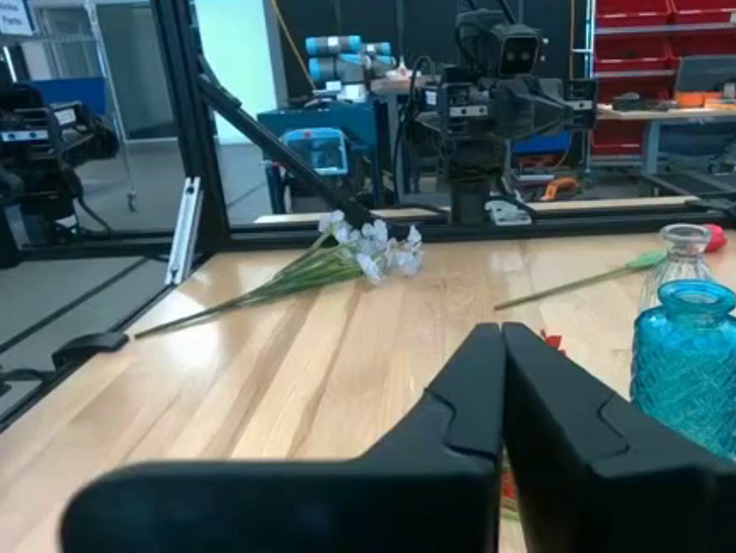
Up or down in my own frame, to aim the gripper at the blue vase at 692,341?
down
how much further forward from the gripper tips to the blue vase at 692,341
5 in
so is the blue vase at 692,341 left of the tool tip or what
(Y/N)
N
